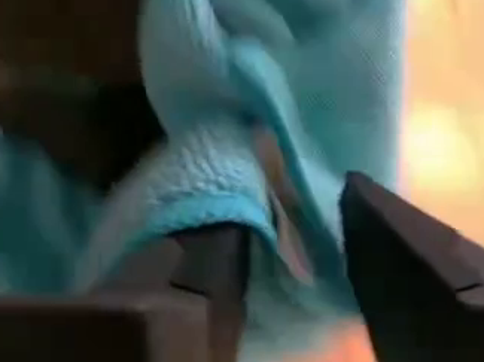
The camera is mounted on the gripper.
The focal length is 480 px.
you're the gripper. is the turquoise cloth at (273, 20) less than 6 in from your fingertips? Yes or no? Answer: yes
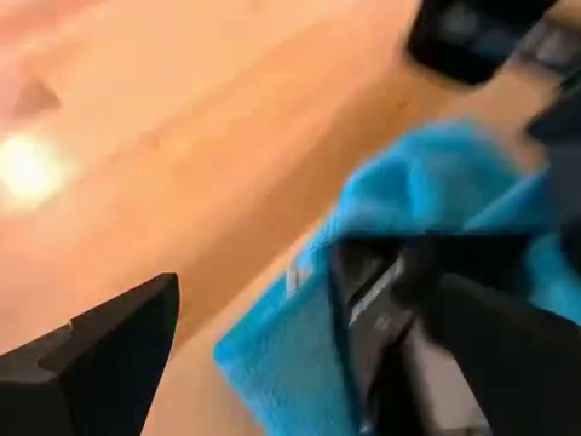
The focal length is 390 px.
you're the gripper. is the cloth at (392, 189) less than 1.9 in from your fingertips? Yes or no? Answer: no
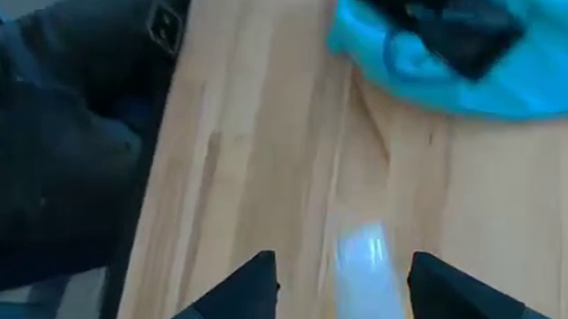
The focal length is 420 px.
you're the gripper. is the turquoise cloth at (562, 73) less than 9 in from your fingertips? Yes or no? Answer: no
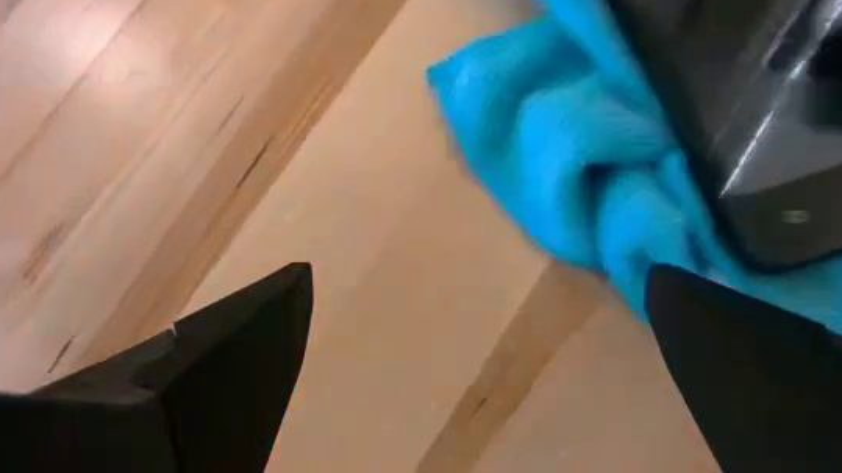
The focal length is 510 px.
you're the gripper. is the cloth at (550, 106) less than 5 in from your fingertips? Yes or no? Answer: yes
